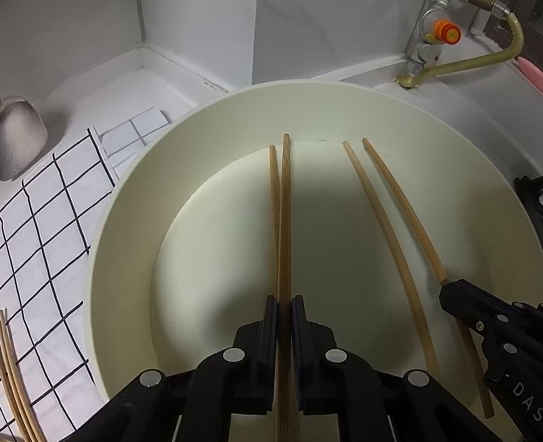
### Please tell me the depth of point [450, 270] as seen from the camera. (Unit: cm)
17.1 cm

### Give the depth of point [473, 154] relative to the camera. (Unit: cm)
16.9 cm

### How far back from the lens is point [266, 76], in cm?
21.3 cm

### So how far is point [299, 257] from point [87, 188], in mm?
204 mm

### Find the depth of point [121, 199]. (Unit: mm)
121 mm

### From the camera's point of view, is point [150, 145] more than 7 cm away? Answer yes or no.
yes

